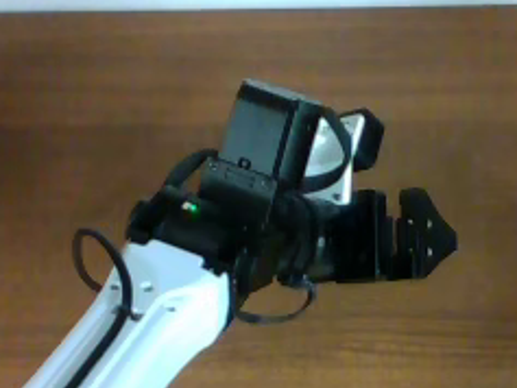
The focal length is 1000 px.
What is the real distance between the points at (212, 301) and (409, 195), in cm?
21.9
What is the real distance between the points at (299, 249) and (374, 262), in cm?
5.8
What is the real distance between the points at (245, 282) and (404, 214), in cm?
17.5
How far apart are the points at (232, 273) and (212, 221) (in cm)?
3.7
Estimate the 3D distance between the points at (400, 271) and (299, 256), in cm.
7.9
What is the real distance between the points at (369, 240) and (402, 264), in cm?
3.0
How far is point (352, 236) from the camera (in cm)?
72.2
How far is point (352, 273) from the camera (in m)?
0.726
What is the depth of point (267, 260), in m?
0.609
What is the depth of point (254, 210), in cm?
63.5
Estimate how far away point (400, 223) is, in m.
0.722
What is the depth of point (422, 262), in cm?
71.2
